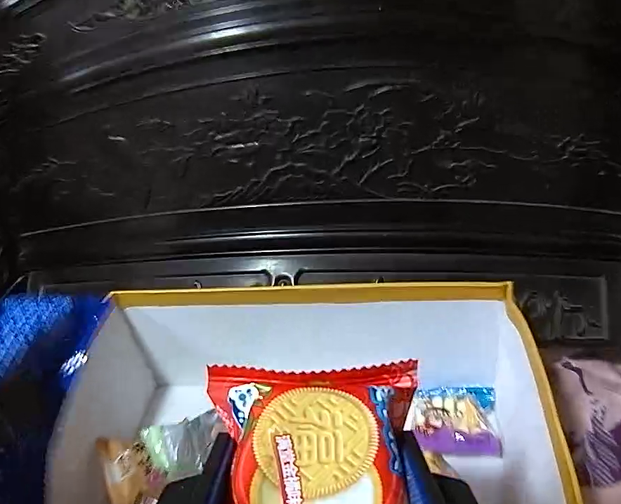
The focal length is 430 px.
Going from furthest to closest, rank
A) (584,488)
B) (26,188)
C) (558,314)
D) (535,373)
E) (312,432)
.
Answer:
(26,188), (558,314), (584,488), (535,373), (312,432)

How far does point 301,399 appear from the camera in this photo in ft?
0.349

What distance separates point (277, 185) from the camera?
1.121ft

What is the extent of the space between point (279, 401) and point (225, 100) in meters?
0.263

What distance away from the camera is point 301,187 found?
0.340 m

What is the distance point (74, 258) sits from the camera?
40.7 cm

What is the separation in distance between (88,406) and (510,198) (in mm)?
367

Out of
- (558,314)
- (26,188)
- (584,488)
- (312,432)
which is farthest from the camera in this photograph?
(26,188)

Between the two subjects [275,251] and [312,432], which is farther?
[275,251]

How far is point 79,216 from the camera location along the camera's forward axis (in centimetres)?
38.2

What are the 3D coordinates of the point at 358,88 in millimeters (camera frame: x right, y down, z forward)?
(33, -118, 293)

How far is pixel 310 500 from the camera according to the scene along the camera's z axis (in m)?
0.086

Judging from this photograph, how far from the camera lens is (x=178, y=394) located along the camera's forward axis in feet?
1.253

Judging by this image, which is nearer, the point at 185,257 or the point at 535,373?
the point at 535,373

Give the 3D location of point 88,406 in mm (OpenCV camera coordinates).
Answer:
(-173, 112, 286)

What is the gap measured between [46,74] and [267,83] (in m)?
0.202

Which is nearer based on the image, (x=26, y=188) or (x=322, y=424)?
(x=322, y=424)

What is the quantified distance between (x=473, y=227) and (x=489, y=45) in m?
0.145

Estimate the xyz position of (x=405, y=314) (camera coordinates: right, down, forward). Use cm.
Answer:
(6.9, 4.4, 30.7)

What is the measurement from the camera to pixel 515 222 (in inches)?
12.71

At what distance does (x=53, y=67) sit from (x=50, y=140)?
71mm

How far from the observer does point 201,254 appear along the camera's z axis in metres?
0.381

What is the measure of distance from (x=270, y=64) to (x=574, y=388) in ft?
1.218
